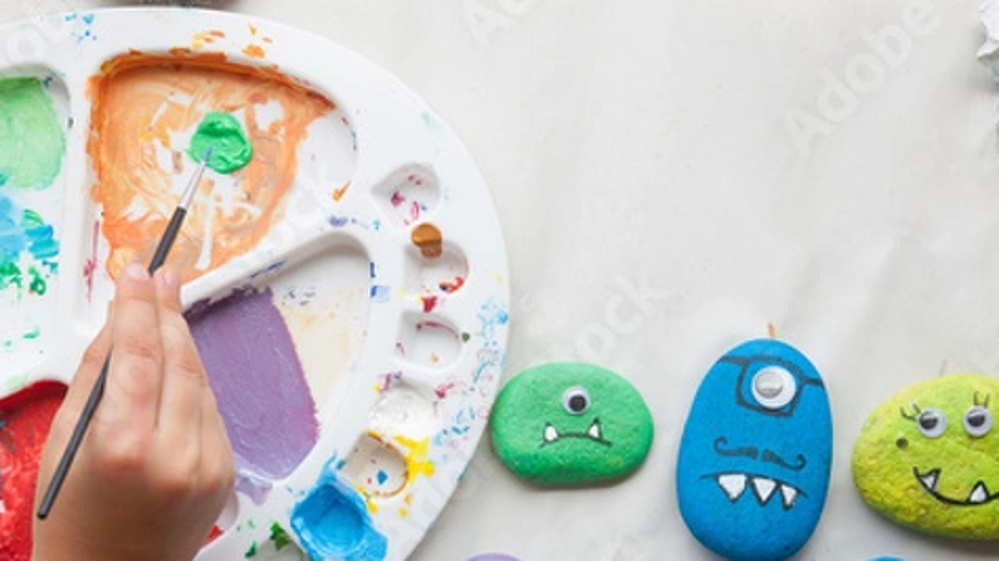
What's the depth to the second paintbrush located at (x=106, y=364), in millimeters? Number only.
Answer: 556
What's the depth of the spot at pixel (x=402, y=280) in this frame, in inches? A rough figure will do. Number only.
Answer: 25
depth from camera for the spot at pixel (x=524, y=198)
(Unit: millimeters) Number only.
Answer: 638
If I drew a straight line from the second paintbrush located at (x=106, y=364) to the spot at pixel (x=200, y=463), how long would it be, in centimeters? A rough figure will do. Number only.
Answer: 4
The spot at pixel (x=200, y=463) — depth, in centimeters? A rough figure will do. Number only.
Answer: 55
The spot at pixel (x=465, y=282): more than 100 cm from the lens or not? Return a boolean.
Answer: false
